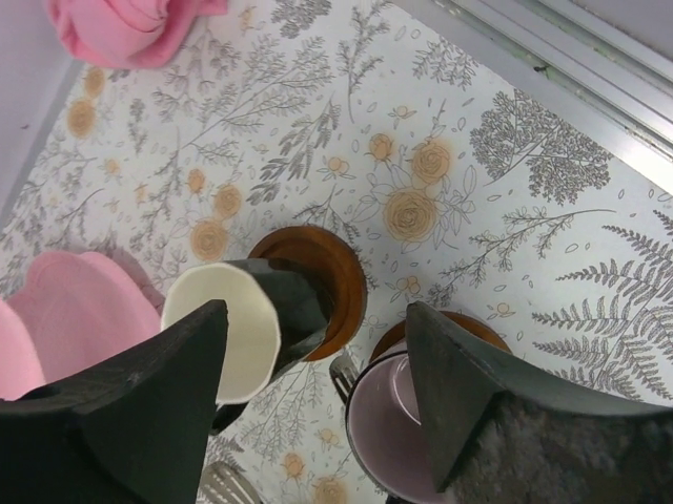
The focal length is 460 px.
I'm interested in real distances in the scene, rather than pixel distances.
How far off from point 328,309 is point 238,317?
3.47 inches

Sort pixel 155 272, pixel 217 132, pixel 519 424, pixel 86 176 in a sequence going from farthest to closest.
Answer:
pixel 86 176 > pixel 155 272 > pixel 217 132 > pixel 519 424

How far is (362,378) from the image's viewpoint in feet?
0.838

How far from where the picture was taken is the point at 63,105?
467 millimetres

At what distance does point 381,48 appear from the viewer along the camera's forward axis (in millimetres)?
340

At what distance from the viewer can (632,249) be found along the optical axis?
0.289m

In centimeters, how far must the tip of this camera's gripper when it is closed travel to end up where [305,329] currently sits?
13.5

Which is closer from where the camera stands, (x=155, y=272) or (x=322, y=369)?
(x=322, y=369)

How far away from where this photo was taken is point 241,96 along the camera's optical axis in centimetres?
38.6

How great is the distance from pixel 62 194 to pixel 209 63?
0.223m

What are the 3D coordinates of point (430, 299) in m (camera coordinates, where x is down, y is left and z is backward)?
(0.035, -0.068, -0.336)

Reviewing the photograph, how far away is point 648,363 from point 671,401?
0.026 m

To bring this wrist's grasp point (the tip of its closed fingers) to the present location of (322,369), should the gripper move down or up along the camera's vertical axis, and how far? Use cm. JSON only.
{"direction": "down", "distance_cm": 7.6}

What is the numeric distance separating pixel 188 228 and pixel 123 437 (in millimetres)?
361

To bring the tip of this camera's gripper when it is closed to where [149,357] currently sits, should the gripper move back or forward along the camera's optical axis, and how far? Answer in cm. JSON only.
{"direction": "back", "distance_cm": 5.6}

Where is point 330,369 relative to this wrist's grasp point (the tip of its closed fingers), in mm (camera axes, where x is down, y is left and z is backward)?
(75, -2, -219)

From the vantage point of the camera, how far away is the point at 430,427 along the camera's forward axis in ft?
0.384

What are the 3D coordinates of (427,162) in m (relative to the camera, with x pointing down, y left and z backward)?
(-0.065, -0.065, -0.332)

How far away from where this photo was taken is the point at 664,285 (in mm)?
284

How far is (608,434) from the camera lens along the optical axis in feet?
0.154

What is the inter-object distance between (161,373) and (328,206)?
0.926 feet

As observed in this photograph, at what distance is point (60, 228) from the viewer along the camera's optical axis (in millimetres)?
475

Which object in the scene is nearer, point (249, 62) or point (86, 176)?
point (249, 62)

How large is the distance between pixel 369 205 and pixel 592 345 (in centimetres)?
17.8

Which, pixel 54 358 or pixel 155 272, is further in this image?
pixel 54 358

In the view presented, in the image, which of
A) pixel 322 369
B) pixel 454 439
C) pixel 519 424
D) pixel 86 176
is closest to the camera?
pixel 519 424

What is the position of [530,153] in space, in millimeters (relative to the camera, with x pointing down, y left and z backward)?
(-65, -129, -307)
